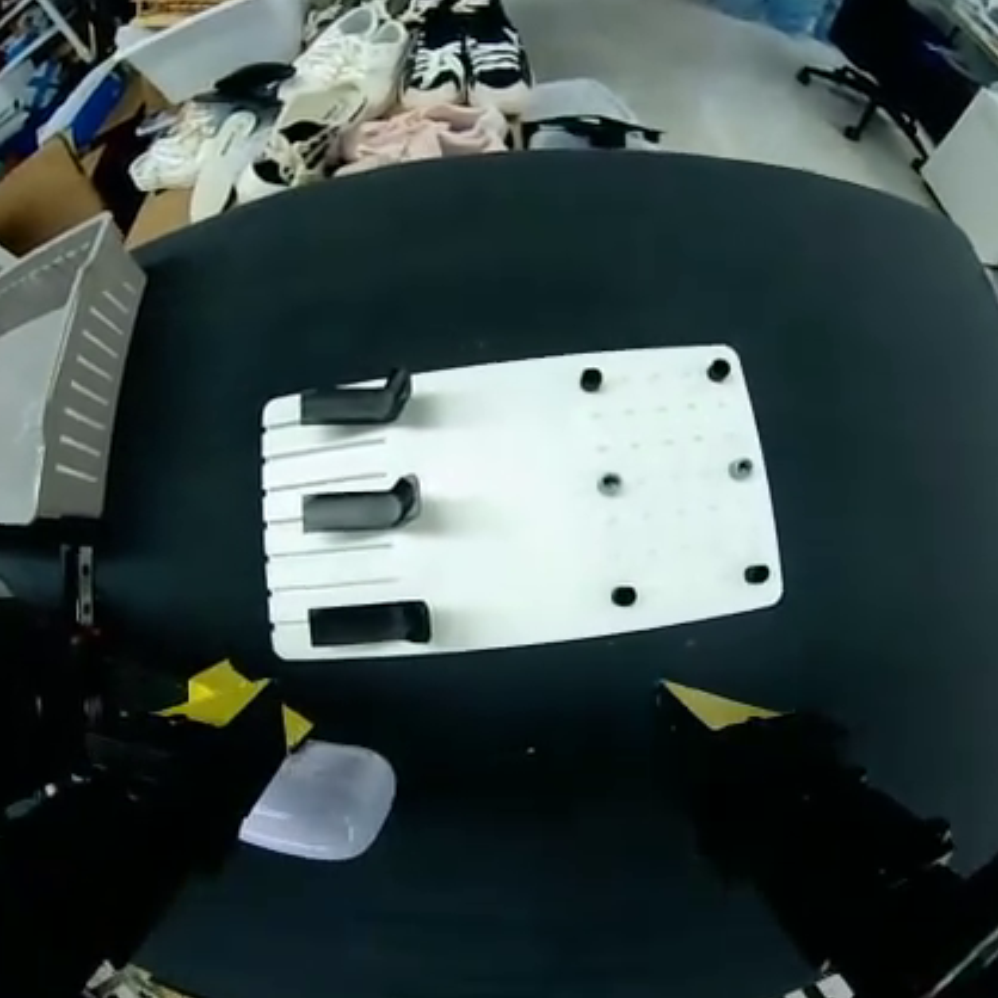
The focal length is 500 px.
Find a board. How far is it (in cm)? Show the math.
Position in the image: (533, 502)
Endpoints: (499, 364), (530, 642)
Span in pixels = sqrt((530 - 499)**2 + (642 - 364)**2) = 280 px
True span ~ 15.8 cm
Depth = focal length * true span / span in pixels = 500 * 15.8 / 280 = 28.2 cm
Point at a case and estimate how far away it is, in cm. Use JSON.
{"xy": [321, 801], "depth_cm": 11.6}
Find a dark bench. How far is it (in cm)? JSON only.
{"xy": [650, 263], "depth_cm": 29.5}
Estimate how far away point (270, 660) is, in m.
0.28
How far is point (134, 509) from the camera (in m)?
0.31
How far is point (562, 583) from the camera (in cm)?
26.5
